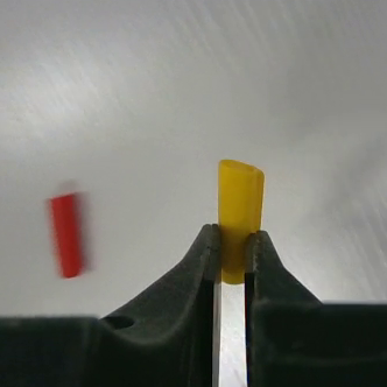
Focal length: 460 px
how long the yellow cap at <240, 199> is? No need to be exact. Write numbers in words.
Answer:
Four centimetres
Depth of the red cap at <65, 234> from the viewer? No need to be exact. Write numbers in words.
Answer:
Twenty-two centimetres
